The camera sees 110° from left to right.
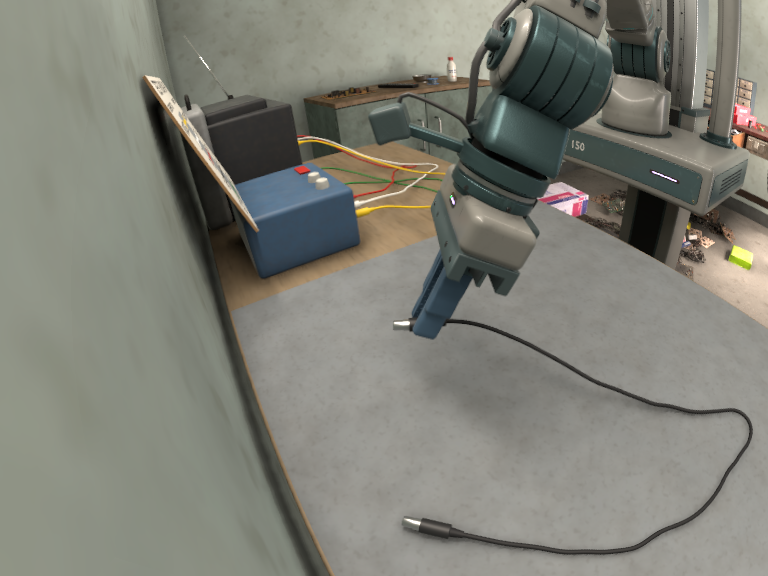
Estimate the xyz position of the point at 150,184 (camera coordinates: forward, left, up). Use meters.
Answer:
(0.272, 0.185, 0.082)

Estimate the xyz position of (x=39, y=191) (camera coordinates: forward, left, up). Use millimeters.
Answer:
(75, 90, 25)

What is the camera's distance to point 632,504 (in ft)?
0.803

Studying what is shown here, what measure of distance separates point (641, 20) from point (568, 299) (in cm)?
47.8

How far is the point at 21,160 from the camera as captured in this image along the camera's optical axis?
0.066 m

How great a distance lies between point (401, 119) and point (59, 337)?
0.749 ft

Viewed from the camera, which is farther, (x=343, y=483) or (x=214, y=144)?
(x=214, y=144)

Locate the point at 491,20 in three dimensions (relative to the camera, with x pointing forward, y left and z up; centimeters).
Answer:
(200.7, -66.1, 164.6)

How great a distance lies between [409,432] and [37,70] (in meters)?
0.355

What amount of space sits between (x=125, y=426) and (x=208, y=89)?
1.901 meters

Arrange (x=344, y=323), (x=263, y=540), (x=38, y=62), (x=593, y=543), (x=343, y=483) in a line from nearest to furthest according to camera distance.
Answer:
(x=38, y=62) < (x=263, y=540) < (x=593, y=543) < (x=343, y=483) < (x=344, y=323)

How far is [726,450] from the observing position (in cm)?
25.4

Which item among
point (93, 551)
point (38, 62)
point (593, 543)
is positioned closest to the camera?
point (93, 551)

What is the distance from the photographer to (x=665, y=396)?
0.322 meters

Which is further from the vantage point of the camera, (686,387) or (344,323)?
(344,323)

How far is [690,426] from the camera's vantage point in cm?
28.7

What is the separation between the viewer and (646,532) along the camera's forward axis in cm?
22.2

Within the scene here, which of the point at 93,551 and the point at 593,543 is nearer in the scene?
the point at 93,551

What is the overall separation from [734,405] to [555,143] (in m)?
0.338

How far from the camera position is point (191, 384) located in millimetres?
193

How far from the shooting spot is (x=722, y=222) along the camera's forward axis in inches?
82.63

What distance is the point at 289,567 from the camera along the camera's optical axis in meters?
0.199

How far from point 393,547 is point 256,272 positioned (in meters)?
0.459
